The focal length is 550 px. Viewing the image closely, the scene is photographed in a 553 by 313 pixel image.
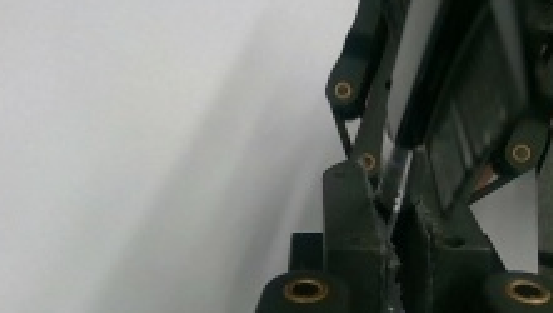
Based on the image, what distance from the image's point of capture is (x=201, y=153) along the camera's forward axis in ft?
1.006

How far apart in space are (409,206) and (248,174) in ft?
0.690

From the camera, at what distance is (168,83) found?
341 millimetres

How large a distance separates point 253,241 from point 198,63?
136mm

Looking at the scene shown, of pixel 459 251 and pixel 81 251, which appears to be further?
pixel 81 251

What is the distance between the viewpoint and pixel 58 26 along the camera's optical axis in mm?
370

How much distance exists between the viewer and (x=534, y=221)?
28.5 cm

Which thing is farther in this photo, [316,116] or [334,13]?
[334,13]

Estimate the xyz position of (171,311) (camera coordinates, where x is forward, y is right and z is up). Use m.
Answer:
(0.248, -0.046, -0.070)

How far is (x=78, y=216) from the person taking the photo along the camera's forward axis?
27.8 cm

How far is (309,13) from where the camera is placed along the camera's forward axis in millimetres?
393

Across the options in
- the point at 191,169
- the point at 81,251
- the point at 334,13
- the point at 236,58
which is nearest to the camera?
the point at 81,251

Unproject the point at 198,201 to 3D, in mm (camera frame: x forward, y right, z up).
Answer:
(286, -39, -23)

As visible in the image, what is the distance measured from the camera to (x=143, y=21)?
1.239 feet

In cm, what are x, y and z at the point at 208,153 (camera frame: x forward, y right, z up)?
(30.7, -3.6, 0.1)

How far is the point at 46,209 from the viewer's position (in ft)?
0.919

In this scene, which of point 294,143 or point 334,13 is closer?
point 294,143

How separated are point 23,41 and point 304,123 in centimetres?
18.5

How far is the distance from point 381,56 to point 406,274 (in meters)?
0.092

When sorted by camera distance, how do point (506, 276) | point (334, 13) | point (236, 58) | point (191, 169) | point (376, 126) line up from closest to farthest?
1. point (506, 276)
2. point (376, 126)
3. point (191, 169)
4. point (236, 58)
5. point (334, 13)

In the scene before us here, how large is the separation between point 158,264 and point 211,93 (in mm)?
117

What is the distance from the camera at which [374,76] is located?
16.9cm

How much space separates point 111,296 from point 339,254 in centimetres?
19.7
